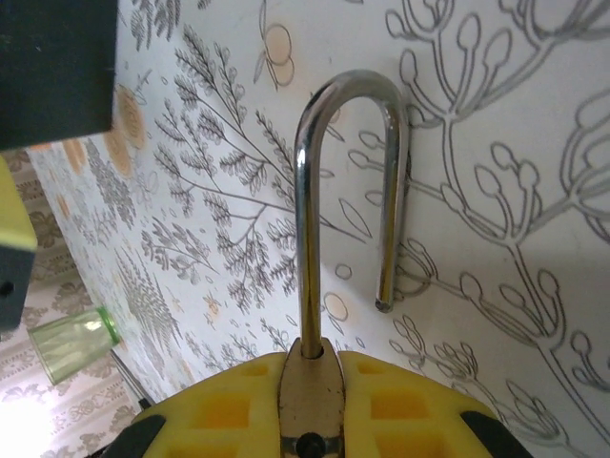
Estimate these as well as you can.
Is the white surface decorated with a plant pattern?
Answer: Yes, the white surface is decorated with drawings of branches and leaves.
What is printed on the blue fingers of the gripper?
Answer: The fingers are yellow, not blue.
Identify whichever of the spot at pixel (121, 214) and the spot at pixel (60, 78) lies farther from the camera.
Answer: spot at pixel (121, 214)
Between the spot at pixel (227, 94) and the padlock at pixel (310, 401), what's closest to the camera?
Answer: padlock at pixel (310, 401)
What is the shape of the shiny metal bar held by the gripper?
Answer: A hook, like an upside-down U
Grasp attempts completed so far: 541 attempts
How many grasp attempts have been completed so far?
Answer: A total of 541 grasp attempts have been completed so far.
